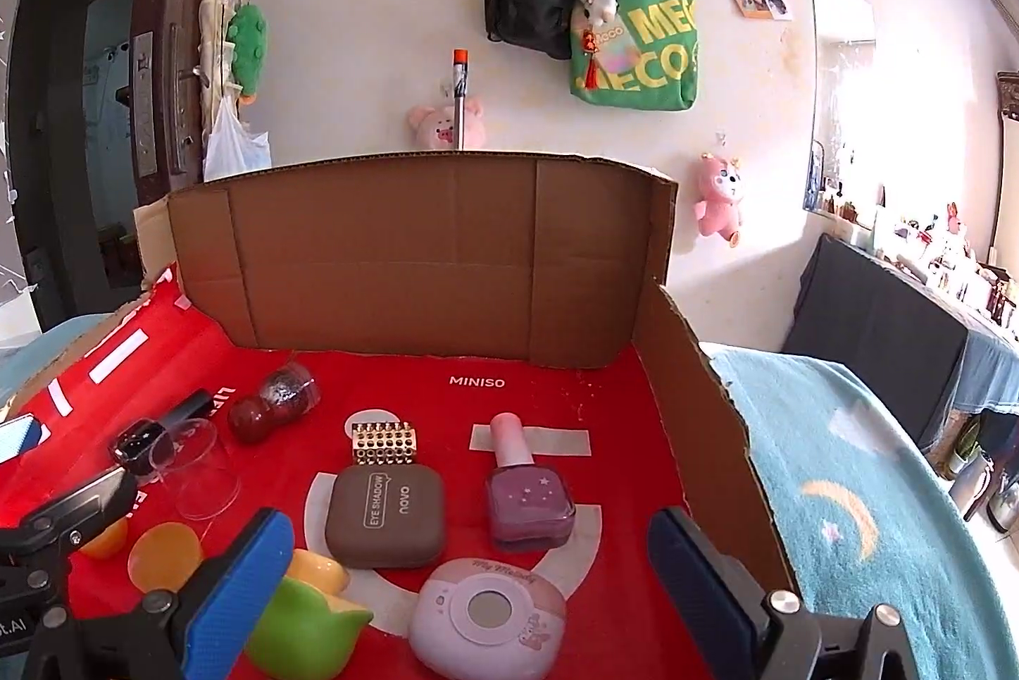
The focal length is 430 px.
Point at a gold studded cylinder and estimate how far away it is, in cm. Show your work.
Pixel: (385, 444)
Endpoints: (351, 443), (416, 441)
Size in pixels = sqrt((416 - 351)**2 + (443 - 441)**2) = 65 px
Real size ~ 3.0 cm
Distance = focal length * real size / size in pixels = 430 * 3.0 / 65 = 19.8 cm
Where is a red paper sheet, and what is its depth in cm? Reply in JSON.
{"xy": [616, 406], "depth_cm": 24.2}
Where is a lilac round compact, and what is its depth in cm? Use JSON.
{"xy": [489, 631], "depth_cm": 11.7}
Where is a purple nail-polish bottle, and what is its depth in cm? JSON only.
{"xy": [528, 497], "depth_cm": 17.0}
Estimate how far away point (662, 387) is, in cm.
20.0
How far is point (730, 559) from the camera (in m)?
0.08
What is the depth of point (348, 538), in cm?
15.2
